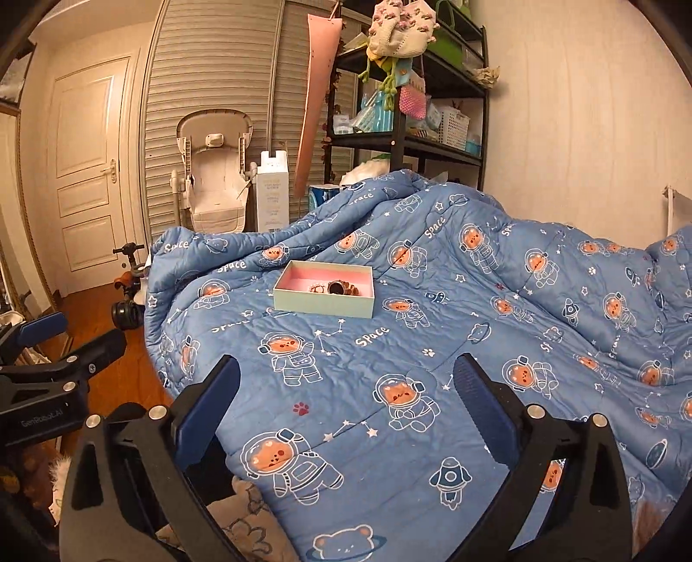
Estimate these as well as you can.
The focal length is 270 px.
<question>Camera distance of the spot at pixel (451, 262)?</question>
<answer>Around 25.8 in</answer>
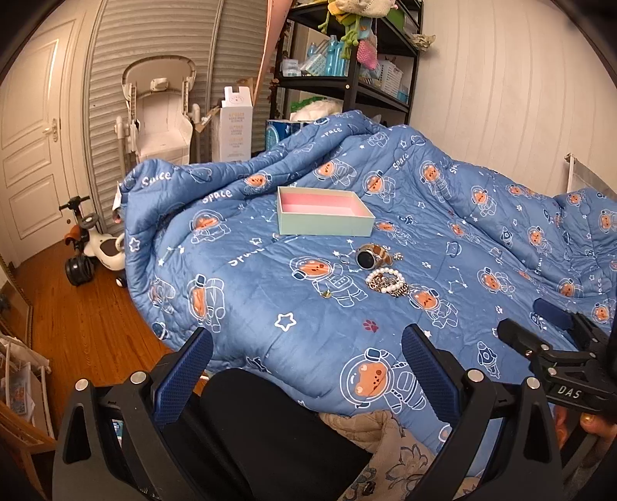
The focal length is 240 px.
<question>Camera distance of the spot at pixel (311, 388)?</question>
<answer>Around 9.5 in</answer>
